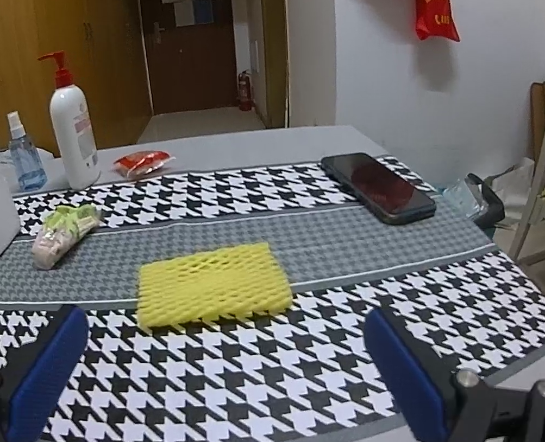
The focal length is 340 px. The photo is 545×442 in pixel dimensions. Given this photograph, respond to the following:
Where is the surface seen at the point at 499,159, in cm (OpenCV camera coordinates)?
(139.6, -35.3, 165.2)

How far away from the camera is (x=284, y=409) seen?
17.3cm

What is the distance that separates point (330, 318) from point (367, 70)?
1.318 metres

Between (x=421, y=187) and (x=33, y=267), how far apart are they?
460 millimetres

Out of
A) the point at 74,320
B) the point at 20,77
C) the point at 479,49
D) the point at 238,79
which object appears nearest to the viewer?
the point at 74,320

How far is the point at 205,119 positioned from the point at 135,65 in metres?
0.957

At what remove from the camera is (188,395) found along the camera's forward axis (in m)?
0.178

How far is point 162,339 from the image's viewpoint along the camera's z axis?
214 mm

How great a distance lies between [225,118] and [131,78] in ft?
3.603

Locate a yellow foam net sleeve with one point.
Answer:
[213,283]

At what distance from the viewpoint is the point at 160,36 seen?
10.550 ft

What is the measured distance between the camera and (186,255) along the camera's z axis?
0.292m

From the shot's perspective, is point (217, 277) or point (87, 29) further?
point (87, 29)

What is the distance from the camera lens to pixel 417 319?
0.228 m

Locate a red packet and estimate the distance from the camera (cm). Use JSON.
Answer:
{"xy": [141, 161], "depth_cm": 43.0}

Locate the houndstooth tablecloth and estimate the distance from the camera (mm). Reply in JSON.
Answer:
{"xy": [236, 385], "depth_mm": 187}

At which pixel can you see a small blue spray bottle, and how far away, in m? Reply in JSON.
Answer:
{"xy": [25, 159], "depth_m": 0.399}

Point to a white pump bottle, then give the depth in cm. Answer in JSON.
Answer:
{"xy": [72, 130], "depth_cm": 37.1}

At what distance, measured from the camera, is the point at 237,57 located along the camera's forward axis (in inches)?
139.14

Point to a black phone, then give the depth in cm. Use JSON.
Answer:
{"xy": [377, 187], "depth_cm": 37.9}

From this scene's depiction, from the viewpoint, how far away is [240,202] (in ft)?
1.234

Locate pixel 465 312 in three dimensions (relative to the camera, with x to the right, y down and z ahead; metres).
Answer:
(0.158, 0.073, 0.229)

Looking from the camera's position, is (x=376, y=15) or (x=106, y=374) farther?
(x=376, y=15)
